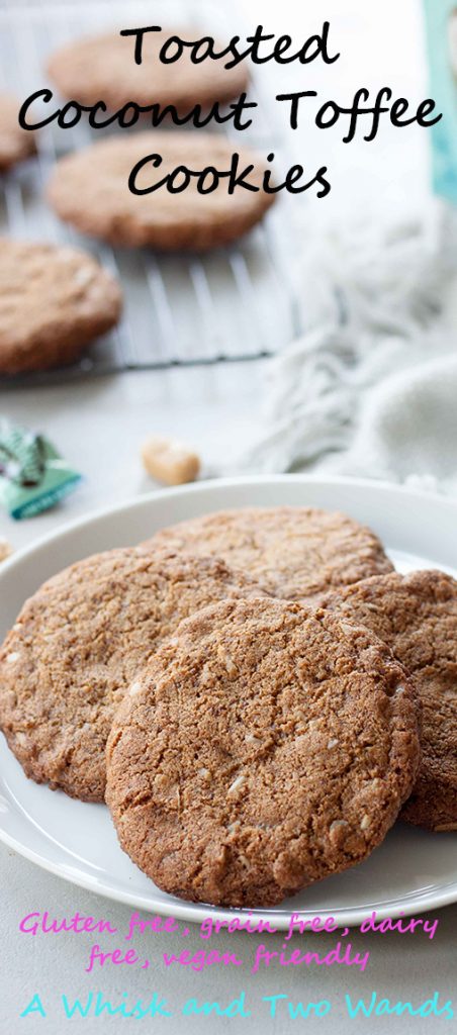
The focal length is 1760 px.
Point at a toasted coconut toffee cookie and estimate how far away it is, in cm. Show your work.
Pixel: (259, 755)
Edges: (131, 857), (386, 649)
Size in pixels = √((386 - 131)² + (857 - 649)²) = 329 px
Actual size ≈ 7.9 cm
Depth = focal length · actual size / size in pixels = 1760 · 7.9 / 329 = 42.3 cm
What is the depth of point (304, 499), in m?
0.556
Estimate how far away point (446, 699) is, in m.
0.447
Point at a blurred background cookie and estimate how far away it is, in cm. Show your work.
Pixel: (283, 547)
Edges: (157, 532), (390, 563)
Size in pixels = √((390 - 157)² + (563 - 532)²) = 235 px
Actual size ≈ 6.8 cm
Depth = focal length · actual size / size in pixels = 1760 · 6.8 / 235 = 50.9 cm
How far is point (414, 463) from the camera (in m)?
0.600
